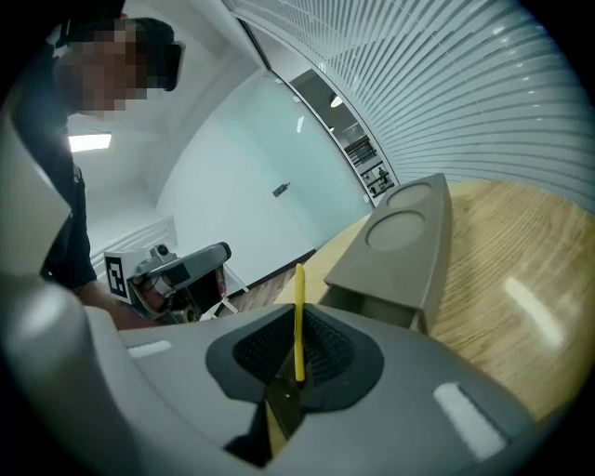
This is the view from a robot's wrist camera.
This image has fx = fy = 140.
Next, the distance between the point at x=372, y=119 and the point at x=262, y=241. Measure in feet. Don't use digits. six feet
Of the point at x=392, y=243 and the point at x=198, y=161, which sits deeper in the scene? the point at x=198, y=161
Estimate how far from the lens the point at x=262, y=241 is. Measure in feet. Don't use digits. six feet
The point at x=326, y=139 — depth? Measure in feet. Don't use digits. four feet
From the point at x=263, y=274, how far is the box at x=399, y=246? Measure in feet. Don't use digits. seven feet
